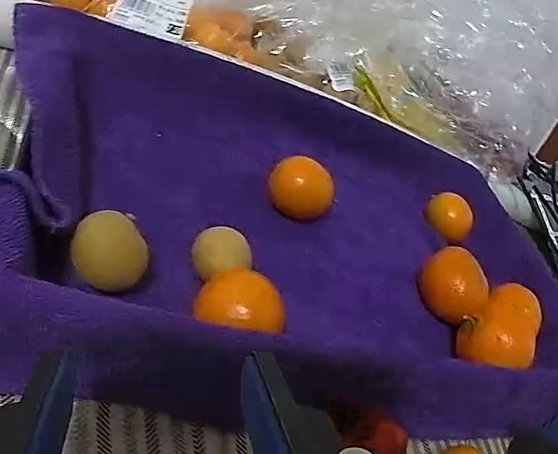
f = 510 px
How far is it from the spot at pixel 439,102 over to the towel at 206,126? Answer in a sentence.
It comes to 22.1 cm.

How far is it from the spot at pixel 274,60 over to the spot at pixel 48,93? Answer in a sentence.
It comes to 21.7 cm.

How far is it from the spot at pixel 169,178 over to the spot at pixel 217,301? Answer in a sentence.
It comes to 9.9 cm.

